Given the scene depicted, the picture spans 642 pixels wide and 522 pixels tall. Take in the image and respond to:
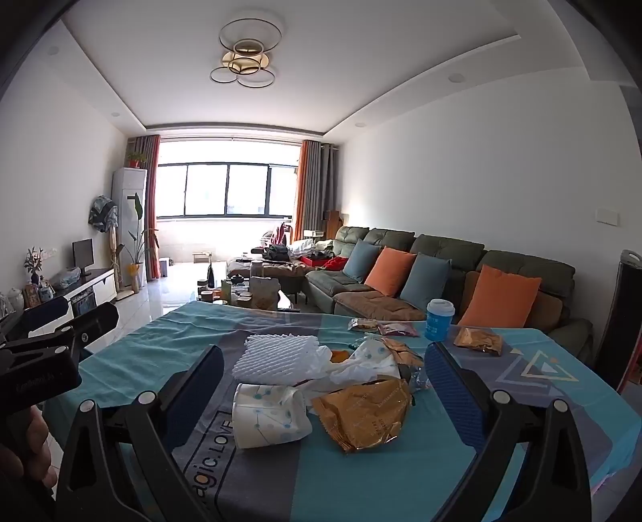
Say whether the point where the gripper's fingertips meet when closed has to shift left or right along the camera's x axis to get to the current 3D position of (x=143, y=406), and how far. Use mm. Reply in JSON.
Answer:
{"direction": "left", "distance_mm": 58}

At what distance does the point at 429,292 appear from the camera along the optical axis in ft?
5.102

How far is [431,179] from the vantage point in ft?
6.843

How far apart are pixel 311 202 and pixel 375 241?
1.816 metres

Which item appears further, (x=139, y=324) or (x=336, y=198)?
(x=336, y=198)

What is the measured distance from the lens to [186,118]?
8.336 ft

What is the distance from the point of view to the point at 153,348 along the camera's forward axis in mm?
334

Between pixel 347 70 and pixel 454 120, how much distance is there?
3.616 ft

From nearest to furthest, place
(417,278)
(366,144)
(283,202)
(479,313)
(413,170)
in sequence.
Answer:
(479,313) < (417,278) < (413,170) < (366,144) < (283,202)

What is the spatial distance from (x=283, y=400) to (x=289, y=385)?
0.93 inches

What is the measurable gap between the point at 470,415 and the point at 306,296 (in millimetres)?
2572

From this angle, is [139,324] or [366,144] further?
[366,144]

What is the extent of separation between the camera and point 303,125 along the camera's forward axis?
3241mm

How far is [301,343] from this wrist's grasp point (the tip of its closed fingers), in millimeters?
169

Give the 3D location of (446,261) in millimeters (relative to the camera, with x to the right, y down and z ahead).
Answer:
(818, -110, 1491)

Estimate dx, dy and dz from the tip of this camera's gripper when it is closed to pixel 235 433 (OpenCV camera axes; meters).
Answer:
(-0.083, 0.108, 0.058)

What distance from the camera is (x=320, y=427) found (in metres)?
0.240

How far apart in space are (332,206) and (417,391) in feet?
13.354

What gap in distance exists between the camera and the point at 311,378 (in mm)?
275

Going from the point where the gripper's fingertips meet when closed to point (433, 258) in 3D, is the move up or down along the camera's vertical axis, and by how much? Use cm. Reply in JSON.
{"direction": "up", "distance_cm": 17.5}

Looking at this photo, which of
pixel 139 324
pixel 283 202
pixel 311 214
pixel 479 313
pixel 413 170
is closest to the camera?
pixel 479 313

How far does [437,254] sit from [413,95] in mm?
1704

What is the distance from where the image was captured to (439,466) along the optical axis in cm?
17.4

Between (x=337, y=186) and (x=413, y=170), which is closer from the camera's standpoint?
(x=413, y=170)

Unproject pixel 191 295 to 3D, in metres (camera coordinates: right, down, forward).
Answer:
(-1.679, 0.218, 2.824)

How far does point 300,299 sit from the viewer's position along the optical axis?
277.9 centimetres

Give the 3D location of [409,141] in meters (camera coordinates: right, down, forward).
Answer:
(0.973, -1.528, 2.334)
